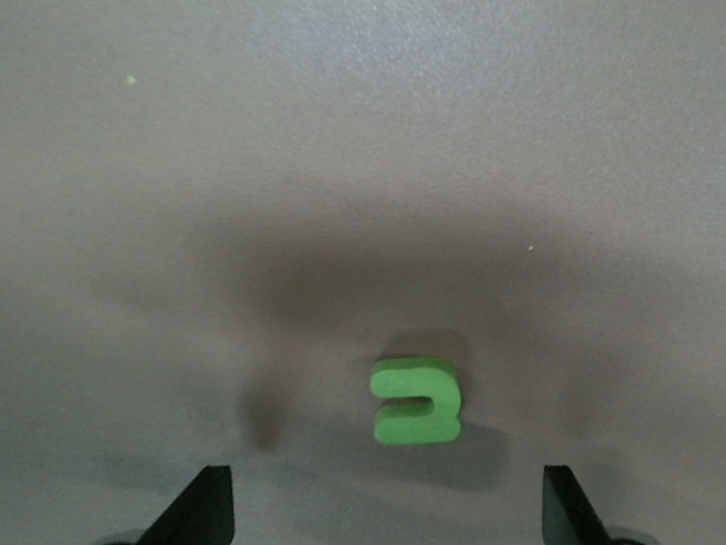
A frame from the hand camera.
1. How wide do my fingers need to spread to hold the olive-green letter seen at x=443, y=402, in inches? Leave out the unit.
0.9
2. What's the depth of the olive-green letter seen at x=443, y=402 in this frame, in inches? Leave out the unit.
5.7
